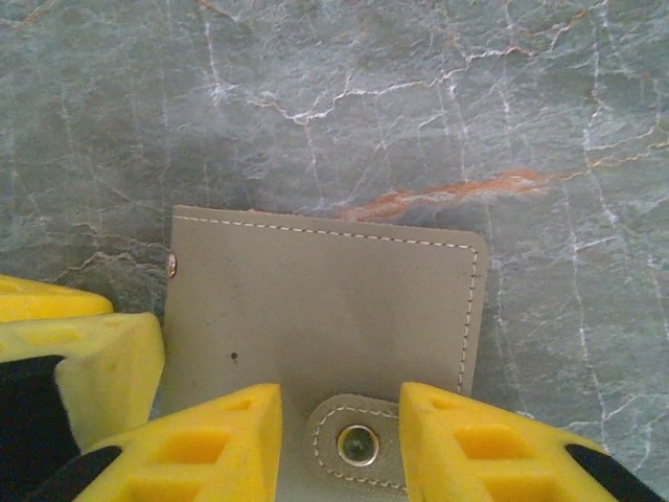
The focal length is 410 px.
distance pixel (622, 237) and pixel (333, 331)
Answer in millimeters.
It comes to 73 mm.
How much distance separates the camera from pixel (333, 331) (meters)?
Depth: 0.099 m.
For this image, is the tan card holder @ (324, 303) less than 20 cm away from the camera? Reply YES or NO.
YES.
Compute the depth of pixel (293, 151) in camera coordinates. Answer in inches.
It's 4.4 in away.
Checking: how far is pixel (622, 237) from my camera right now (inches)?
3.9 in or so.
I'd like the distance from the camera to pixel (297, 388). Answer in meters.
Roughly 0.101 m.
